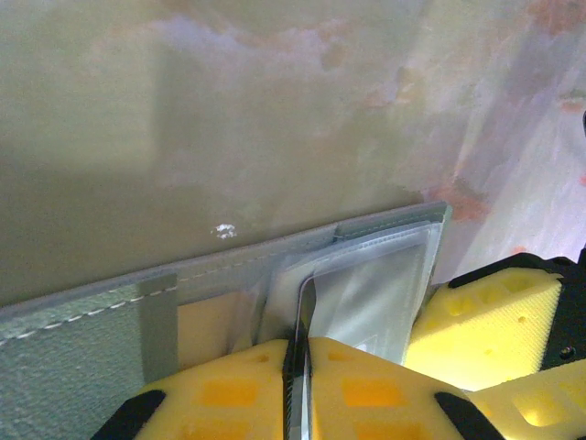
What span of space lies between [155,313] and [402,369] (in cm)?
4.9

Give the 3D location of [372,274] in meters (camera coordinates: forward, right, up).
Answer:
(0.106, 0.023, -0.016)

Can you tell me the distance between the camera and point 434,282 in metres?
0.16

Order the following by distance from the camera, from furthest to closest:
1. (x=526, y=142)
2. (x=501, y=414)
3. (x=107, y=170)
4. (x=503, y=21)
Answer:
(x=526, y=142)
(x=503, y=21)
(x=501, y=414)
(x=107, y=170)

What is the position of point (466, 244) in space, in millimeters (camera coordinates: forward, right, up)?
(169, 82, -12)

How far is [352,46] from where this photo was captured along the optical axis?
0.08 metres

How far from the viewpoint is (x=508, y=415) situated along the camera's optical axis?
0.10m

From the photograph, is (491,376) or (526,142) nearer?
(491,376)

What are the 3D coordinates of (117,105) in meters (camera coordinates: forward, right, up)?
(0.052, -0.025, 0.016)

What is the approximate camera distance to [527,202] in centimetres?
22.1

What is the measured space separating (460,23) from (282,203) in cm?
8.0

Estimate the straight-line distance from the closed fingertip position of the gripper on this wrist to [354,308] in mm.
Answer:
21

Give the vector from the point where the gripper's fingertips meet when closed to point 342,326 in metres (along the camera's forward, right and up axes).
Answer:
(0.010, 0.013, -0.001)

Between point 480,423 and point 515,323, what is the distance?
9.7cm

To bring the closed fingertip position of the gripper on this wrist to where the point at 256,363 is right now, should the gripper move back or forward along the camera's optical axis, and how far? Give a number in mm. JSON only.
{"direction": "back", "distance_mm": 21}

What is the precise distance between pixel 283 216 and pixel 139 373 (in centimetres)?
4.2

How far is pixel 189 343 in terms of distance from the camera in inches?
2.84

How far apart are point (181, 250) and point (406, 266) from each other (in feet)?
0.26

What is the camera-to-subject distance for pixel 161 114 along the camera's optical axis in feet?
0.18

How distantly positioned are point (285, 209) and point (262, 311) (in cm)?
2.4

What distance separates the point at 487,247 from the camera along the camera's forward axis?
0.633 ft

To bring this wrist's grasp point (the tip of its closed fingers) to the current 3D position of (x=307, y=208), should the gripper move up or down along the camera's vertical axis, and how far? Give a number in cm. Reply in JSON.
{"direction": "up", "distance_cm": 3.2}

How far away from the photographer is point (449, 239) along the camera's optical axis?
152 millimetres

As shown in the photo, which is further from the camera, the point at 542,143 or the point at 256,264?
the point at 542,143

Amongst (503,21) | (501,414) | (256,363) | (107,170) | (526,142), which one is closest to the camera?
(107,170)

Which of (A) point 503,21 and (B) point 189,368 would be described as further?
(A) point 503,21

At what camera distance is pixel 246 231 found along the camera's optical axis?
7.6 cm
